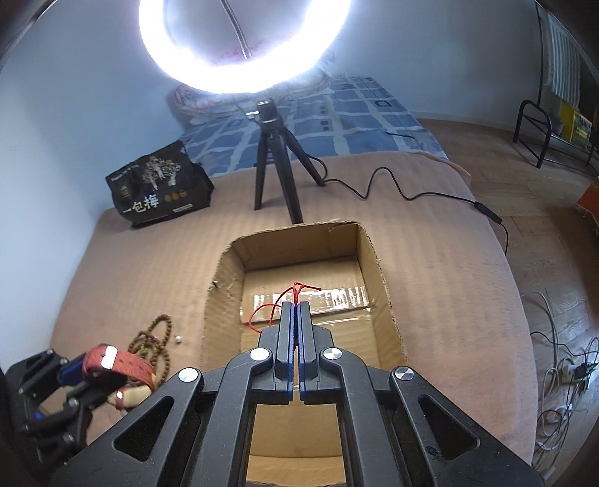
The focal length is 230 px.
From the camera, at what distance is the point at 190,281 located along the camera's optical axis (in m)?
0.34

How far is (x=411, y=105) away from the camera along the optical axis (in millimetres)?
1203

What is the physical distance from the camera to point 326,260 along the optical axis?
30.1cm

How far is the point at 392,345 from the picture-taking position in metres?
0.18

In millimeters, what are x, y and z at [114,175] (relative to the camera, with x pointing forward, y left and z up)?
(379, 400, 164)

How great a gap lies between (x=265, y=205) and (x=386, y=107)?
638 millimetres

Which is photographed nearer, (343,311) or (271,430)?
(271,430)

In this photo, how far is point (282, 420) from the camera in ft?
0.62

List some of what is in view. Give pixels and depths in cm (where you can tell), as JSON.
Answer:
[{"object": "tripod", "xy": [286, 177], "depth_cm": 30.6}, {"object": "red string", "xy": [295, 292]}]

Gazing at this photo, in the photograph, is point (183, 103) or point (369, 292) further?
point (183, 103)

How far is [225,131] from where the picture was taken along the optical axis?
30.29 inches

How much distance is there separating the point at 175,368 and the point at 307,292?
0.679 feet

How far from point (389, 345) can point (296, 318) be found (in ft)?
0.42

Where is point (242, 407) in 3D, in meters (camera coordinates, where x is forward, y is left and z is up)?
(0.053, 0.014, -0.044)

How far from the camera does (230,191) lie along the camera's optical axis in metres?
0.47

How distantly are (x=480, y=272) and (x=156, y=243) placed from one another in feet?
1.90

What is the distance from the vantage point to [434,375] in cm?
18.6

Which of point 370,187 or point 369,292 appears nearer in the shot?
point 369,292
